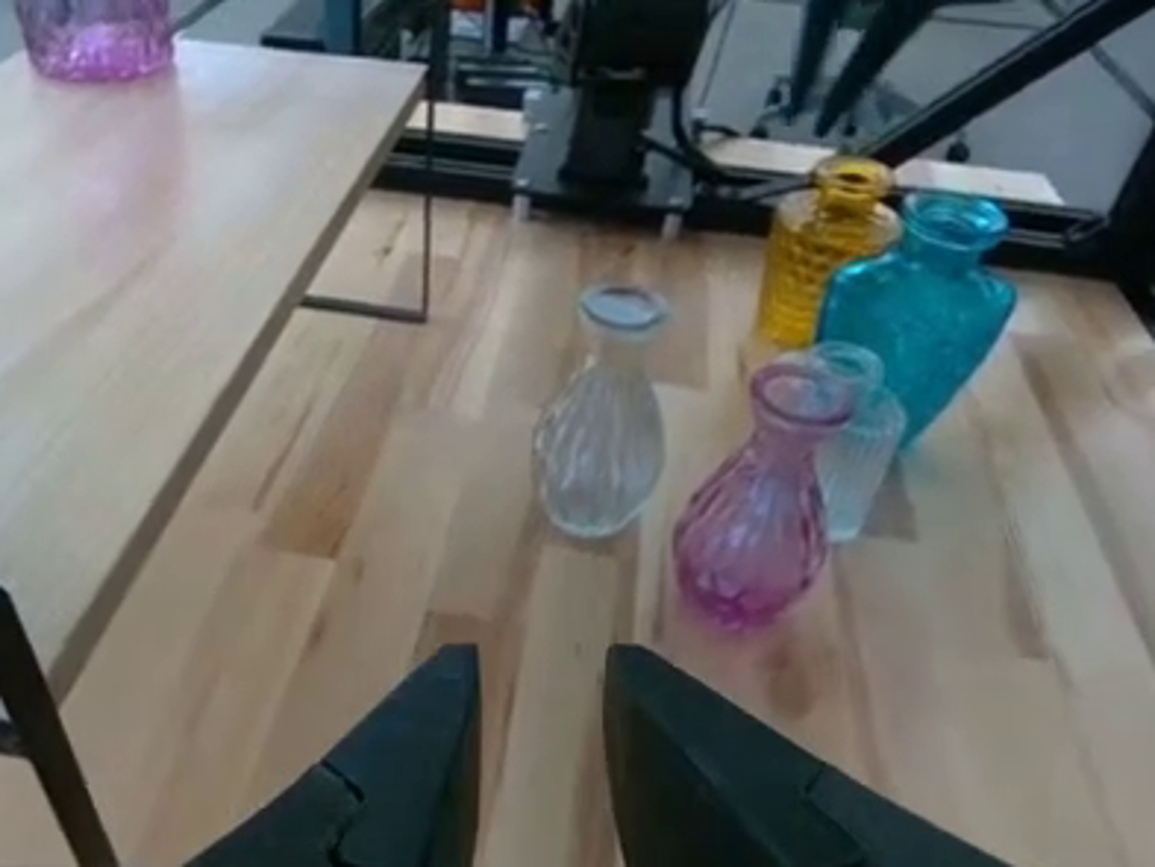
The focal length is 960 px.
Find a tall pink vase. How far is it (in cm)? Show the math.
Position in the image: (86, 42)
Edge pixels: (22, 33), (171, 33)
Span in pixels = 171 - 22 = 149 px
Real span ≈ 6.6 cm
Distance from the camera = focal length · real span / span in pixels = 960 · 6.6 / 149 = 42.5 cm
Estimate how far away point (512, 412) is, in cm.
51.2
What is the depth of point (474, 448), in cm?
48.9
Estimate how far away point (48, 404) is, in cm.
26.0
